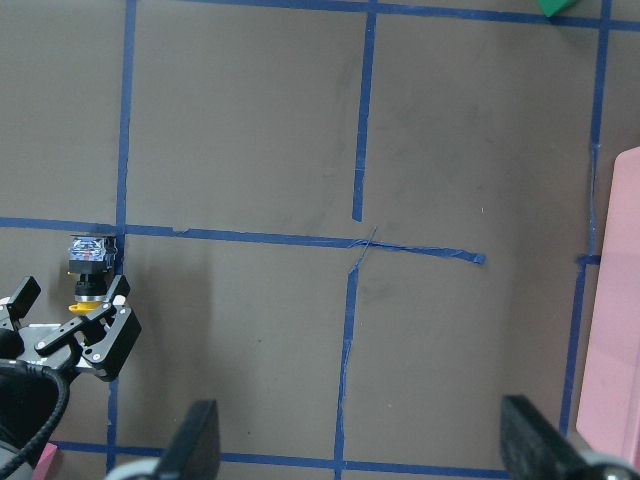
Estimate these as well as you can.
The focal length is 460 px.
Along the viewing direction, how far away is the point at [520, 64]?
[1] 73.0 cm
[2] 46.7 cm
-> [2]
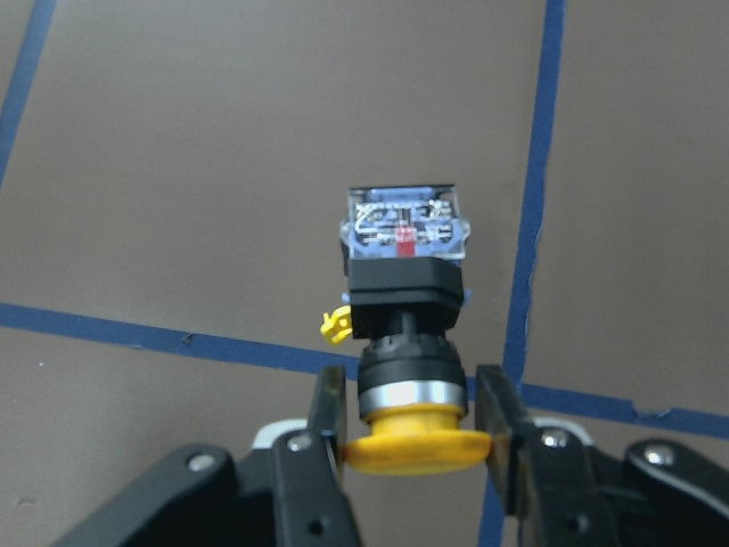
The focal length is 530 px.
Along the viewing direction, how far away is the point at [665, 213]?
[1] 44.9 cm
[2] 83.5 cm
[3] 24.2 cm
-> [3]
